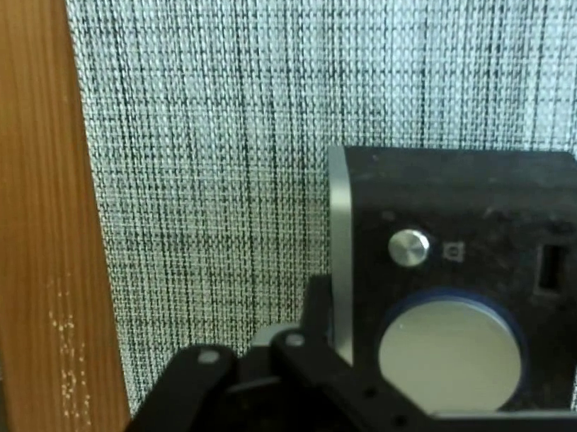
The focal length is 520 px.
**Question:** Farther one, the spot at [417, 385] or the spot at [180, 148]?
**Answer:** The spot at [180, 148]

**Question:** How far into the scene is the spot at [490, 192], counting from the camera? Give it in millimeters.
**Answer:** 136 mm

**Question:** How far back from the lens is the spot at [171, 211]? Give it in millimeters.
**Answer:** 224 mm

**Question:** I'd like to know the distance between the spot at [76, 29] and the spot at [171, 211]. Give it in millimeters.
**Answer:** 76 mm

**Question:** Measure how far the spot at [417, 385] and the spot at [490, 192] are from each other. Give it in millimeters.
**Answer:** 60 mm

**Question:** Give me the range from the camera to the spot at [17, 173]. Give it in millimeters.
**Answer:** 237 mm

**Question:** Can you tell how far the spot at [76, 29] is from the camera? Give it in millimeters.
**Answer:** 210 mm

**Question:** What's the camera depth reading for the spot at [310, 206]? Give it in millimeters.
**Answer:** 209 mm

